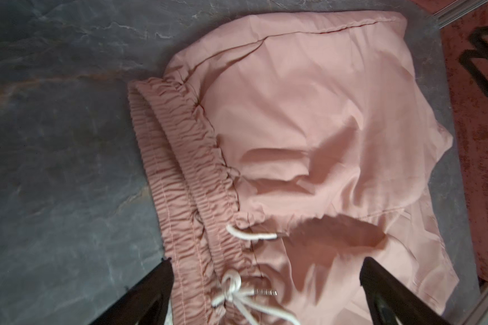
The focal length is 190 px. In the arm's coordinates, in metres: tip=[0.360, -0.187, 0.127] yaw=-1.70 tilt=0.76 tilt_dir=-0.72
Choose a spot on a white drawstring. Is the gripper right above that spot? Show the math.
White drawstring: pixel (236, 295)
Going straight down, the gripper lands at: (219, 234)
Gap right in the picture: about 0.013 m
Gap up in the picture: about -0.046 m
Picture right, in the arm's axes = (cos(yaw), sin(yaw)) = (cos(-1.70), sin(-1.70)) = (-0.129, -0.992)
Picture up, in the arm's axes = (-sin(yaw), cos(yaw)) = (0.992, -0.129)
Move = gap right * picture right + gap up * picture up = 0.013 * (-0.129, -0.992) + (-0.046) * (0.992, -0.129) = (-0.047, -0.007) m
Target = tip + move = (0.360, -0.187) + (-0.047, -0.007) = (0.313, -0.194) m
Distance to move = sqrt((-0.047)^2 + (-0.007)^2) = 0.048 m
Lined up (within 0.02 m)? 0.048 >= 0.02, so no
